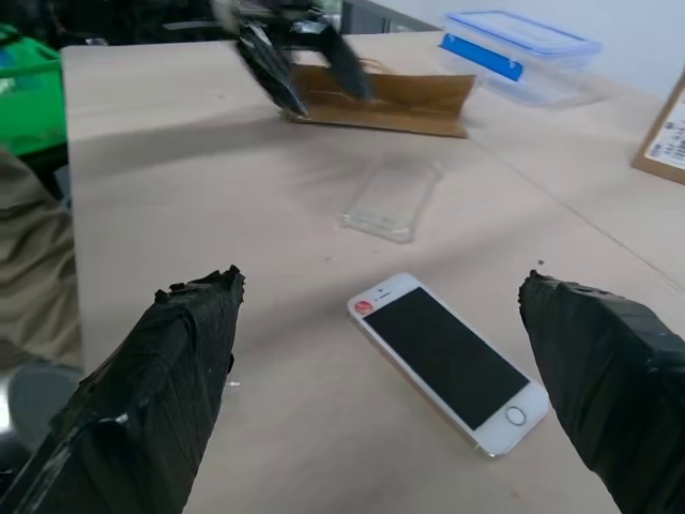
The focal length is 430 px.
1. Camera-frame coordinates of the phone (x right, y down, z forward), in inches?
(2.4, 2.2, 9.3)
